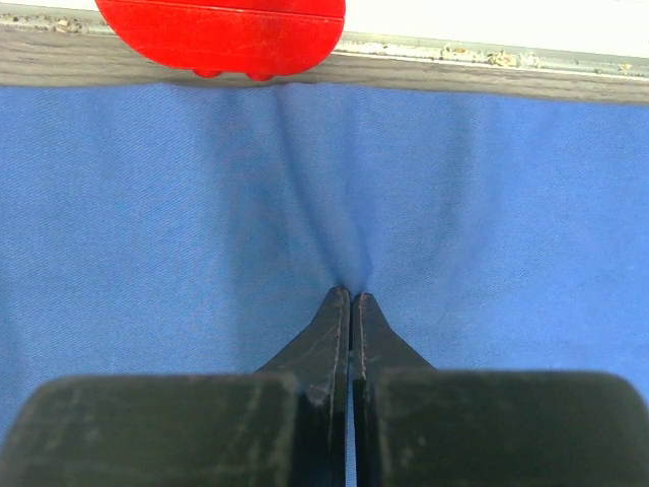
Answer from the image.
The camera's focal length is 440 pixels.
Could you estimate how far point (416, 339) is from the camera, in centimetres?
15.3cm
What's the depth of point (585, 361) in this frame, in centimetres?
15.8cm
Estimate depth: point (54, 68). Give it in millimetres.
144mm
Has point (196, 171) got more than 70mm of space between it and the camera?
Yes
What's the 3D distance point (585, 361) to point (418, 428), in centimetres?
16.1cm
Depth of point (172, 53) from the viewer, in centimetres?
12.8cm
